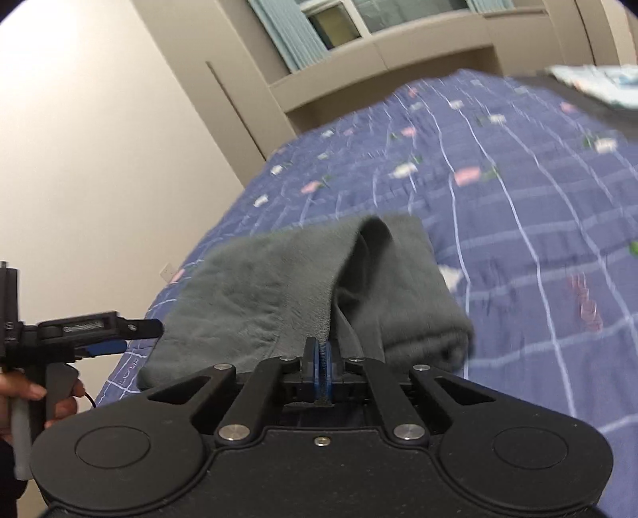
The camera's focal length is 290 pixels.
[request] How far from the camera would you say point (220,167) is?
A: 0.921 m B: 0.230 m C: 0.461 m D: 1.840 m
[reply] D
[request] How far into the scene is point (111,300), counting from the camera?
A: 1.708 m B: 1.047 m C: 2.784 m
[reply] B
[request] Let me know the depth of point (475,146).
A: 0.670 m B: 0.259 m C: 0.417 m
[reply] C
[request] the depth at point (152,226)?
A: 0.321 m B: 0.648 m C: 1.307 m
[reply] C
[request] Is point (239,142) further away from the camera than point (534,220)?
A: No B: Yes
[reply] B
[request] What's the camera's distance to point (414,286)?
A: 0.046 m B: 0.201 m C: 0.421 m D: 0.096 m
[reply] B
